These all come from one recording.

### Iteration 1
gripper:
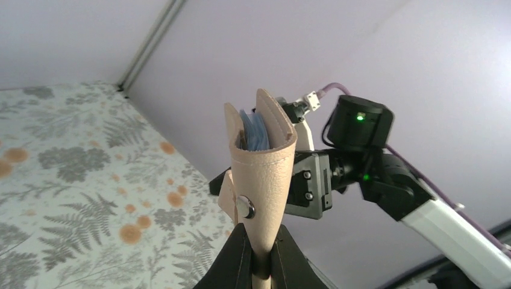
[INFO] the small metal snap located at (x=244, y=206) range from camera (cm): 7.2
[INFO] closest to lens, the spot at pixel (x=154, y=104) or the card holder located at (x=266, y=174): card holder located at (x=266, y=174)
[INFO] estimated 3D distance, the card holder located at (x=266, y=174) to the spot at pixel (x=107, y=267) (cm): 48.7

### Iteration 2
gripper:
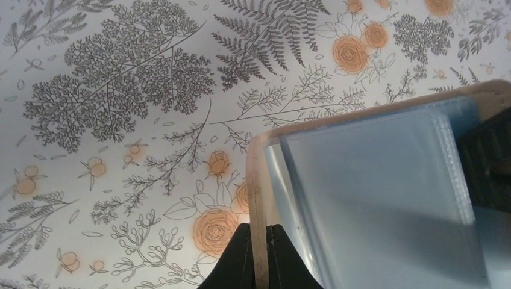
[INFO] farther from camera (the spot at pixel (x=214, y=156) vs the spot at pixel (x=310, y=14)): spot at pixel (x=310, y=14)

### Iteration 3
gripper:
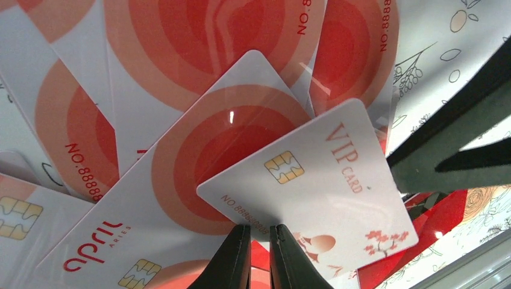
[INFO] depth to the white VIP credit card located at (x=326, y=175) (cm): 8.6
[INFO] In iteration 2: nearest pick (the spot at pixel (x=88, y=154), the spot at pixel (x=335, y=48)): spot at pixel (x=88, y=154)
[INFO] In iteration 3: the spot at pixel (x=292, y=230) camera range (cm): 10.0
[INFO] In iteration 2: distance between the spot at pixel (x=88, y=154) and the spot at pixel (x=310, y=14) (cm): 23.8
